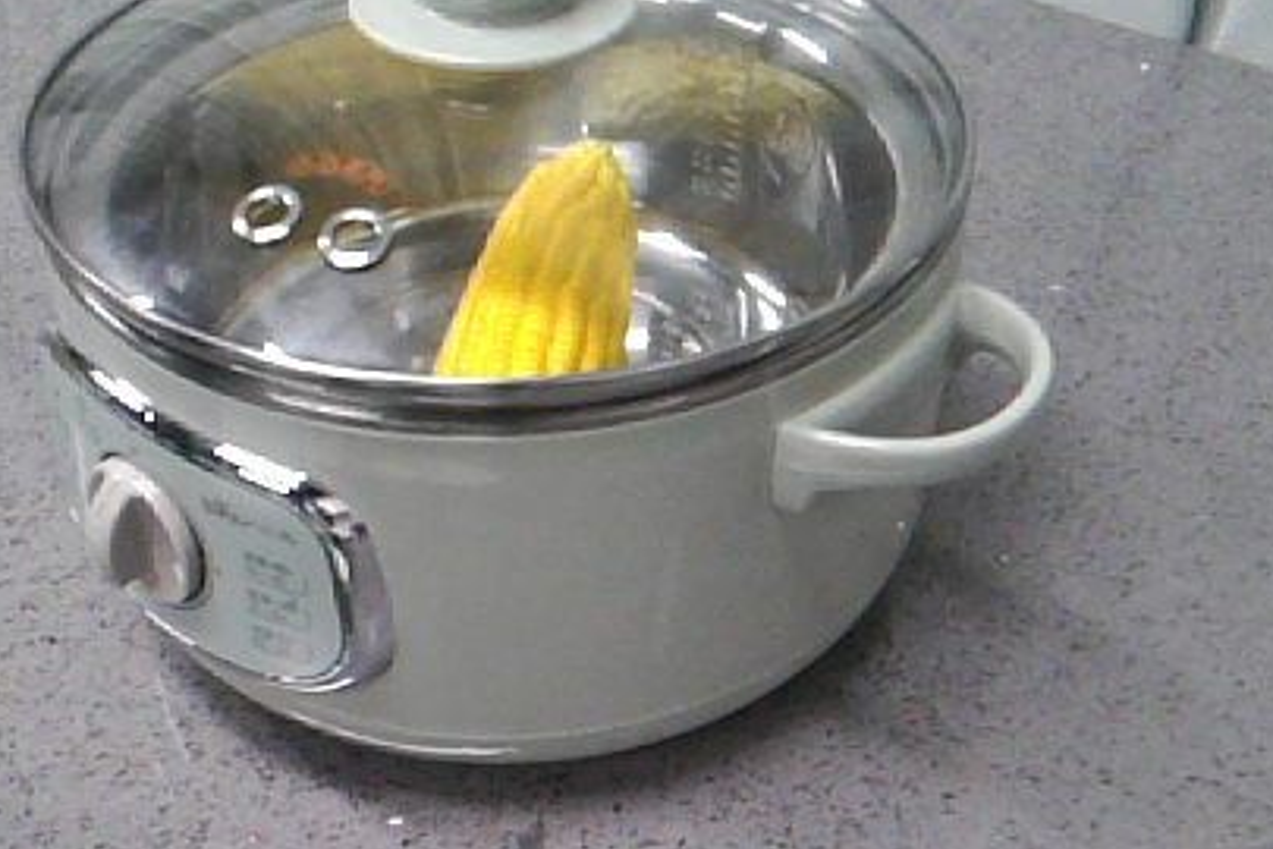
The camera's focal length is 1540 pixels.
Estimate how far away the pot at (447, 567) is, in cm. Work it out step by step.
True size ≈ 23.8 cm
Edges: (74, 493), (967, 136)
Size in the image = √((967 - 74)² + (493 - 136)²) = 962 px
Depth = focal length · true size / size in the image = 1540 · 23.8 / 962 = 38.1 cm
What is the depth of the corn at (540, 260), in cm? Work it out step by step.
True size ≈ 4.3 cm
Edges: (481, 256), (631, 268)
Size in the image = √((631 - 481)² + (268 - 256)²) = 150 px
Depth = focal length · true size / size in the image = 1540 · 4.3 / 150 = 44.1 cm
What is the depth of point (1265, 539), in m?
0.477
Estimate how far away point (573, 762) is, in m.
0.429
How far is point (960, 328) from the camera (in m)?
0.370
